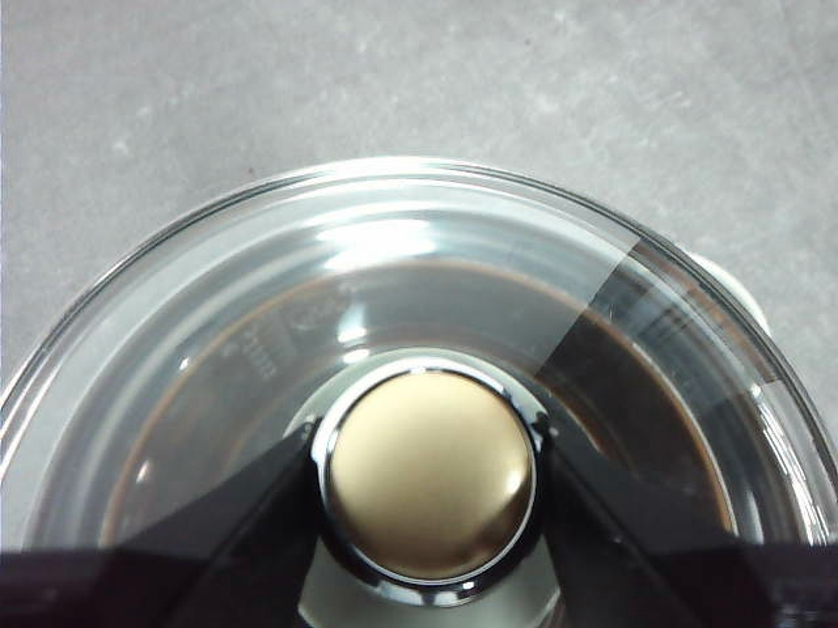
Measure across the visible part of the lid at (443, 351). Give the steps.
Real span ≈ 20.2 cm
Edge pixels: (33, 355), (774, 349)
Span in the image = √((774 − 33)² + (355 − 349)²) = 741 px
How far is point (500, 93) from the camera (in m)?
0.426
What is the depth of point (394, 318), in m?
0.189
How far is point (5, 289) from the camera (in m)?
0.362
